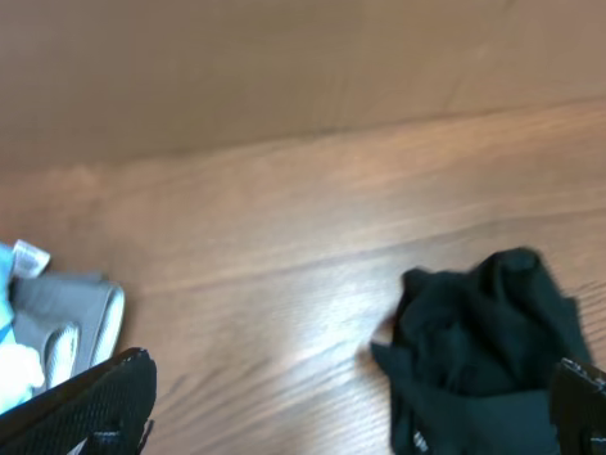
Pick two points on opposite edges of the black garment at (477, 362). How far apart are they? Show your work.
Actual size: about 19.1 cm
Edges: (390, 381), (584, 341)
Size in the image = sqrt((584 - 390)^2 + (381 - 341)^2) = 198 px
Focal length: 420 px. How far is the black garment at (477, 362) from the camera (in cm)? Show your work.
Distance from the camera = focal length * actual size / size in the image = 420 * 19.1 / 198 = 40.5 cm
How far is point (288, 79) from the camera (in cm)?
40.8
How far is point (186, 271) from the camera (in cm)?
44.7
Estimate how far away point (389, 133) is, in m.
0.54
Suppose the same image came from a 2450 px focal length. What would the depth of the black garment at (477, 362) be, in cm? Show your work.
Distance from the camera = focal length * actual size / size in the image = 2450 * 19.1 / 198 = 236.3 cm
